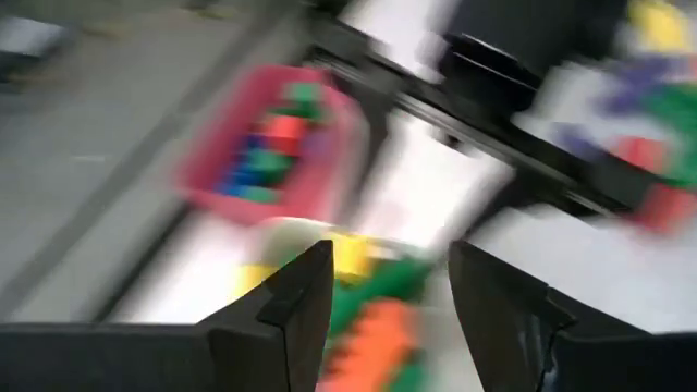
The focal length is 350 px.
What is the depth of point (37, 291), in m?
1.396
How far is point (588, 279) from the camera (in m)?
0.294
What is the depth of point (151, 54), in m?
2.277
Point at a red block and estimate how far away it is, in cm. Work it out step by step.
Pixel: (284, 132)
Endpoints: (279, 153), (288, 115)
Apparent size = sqrt((288 - 279)**2 + (153 - 115)**2) = 39 px
Actual size ~ 4.2 cm
Depth = focal length * actual size / apparent size = 350 * 4.2 / 39 = 37.7 cm
